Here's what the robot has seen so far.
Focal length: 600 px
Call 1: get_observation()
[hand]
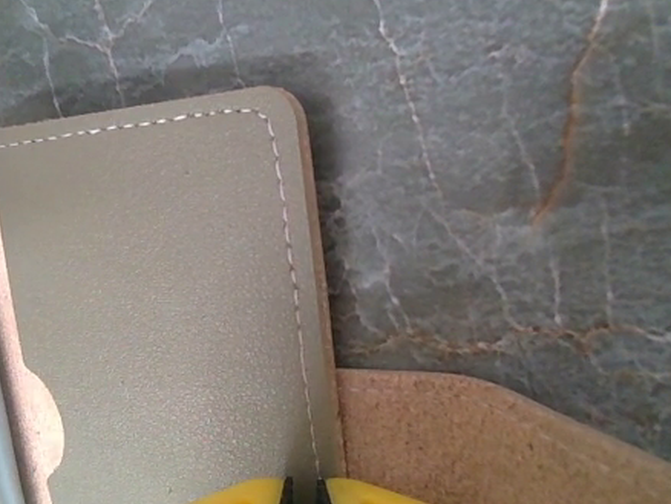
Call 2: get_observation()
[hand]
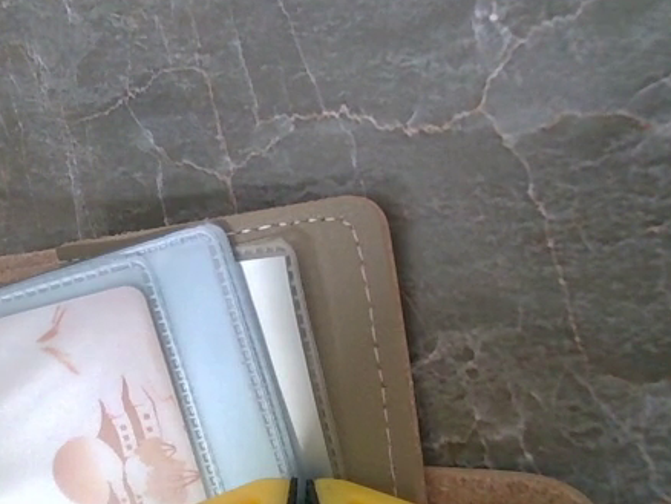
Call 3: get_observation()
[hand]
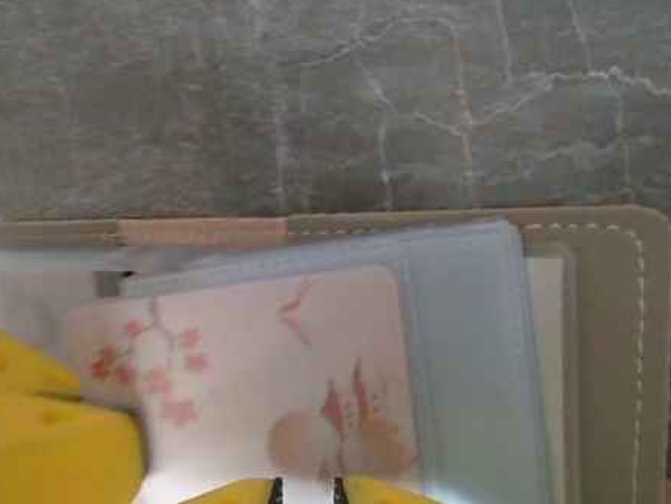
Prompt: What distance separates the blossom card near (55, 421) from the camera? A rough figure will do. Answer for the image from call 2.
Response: 4 inches.

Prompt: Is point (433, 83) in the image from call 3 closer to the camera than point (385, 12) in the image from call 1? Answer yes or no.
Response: No.

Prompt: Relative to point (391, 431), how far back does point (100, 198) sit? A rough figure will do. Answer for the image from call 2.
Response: 1 inch.

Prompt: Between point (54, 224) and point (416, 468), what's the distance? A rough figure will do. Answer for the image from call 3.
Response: 4 inches.

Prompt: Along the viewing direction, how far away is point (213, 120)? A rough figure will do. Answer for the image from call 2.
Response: 4 inches.

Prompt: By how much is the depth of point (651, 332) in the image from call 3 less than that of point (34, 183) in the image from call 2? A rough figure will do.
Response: 1 inch.

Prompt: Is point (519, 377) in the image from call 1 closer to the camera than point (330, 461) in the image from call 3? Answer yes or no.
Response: Yes.

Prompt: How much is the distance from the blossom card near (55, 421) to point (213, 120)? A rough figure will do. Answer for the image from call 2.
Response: 2 inches.

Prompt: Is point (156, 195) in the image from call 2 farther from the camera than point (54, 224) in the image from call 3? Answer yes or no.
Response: No.

